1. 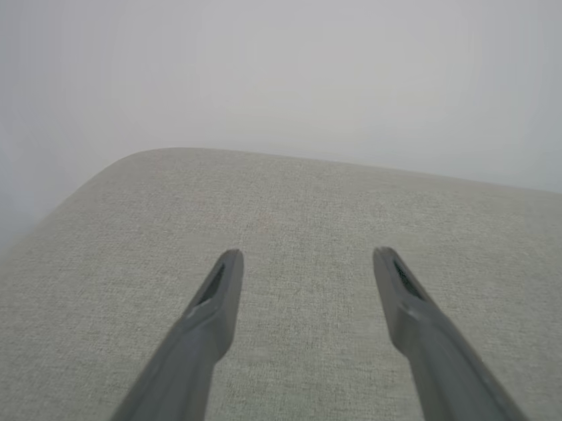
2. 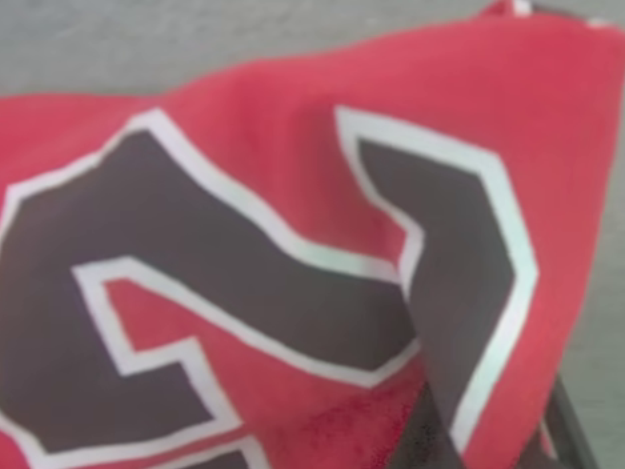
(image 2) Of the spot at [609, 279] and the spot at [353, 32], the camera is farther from the spot at [353, 32].
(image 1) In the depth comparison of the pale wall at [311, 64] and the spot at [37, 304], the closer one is the spot at [37, 304].
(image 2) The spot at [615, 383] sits 16.3 cm from the camera.
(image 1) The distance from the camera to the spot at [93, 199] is 35.9 cm.
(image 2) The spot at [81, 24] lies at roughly 21.5 cm from the camera.
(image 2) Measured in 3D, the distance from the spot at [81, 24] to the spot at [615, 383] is 18.5 cm.
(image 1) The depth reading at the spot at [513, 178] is 58.1 cm.
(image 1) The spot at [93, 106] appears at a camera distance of 62.4 cm.
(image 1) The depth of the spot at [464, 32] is 46.6 cm.
